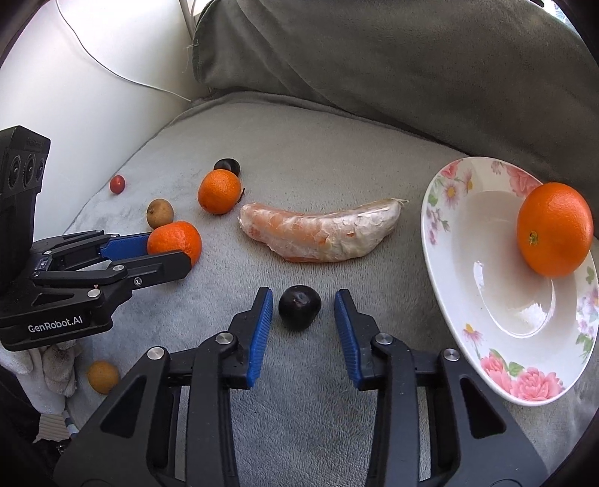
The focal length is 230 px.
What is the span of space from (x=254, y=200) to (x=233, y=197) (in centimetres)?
1.9

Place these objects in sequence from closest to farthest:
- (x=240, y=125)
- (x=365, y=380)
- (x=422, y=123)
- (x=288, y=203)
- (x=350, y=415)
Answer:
(x=365, y=380)
(x=350, y=415)
(x=288, y=203)
(x=422, y=123)
(x=240, y=125)

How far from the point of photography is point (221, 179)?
0.532 feet

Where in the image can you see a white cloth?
(56, 367)

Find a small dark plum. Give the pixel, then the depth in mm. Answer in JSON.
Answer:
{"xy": [300, 307], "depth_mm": 109}

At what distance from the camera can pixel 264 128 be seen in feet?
0.821

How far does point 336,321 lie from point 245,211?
92 mm

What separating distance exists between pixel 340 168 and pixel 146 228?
18.6cm

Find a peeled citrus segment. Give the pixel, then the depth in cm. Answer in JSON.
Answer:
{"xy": [318, 232], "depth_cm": 12.5}

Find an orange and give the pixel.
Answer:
[555, 229]

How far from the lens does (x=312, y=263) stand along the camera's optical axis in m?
0.141

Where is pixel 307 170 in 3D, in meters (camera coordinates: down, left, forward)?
(-0.057, -0.006, 0.193)

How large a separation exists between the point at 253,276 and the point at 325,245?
5.0cm

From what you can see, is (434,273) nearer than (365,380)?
No

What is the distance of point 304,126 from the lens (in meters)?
0.239

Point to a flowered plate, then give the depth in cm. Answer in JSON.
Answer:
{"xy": [449, 240], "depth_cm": 11.4}

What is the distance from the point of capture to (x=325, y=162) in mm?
197

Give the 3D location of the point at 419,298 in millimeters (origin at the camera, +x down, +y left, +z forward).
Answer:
(35, -68, 116)

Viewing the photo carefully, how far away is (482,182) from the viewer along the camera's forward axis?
13.1cm

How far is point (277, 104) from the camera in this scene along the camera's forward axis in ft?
0.955

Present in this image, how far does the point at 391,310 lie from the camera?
0.116 meters

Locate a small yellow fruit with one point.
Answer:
[103,377]

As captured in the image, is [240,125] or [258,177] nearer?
[258,177]
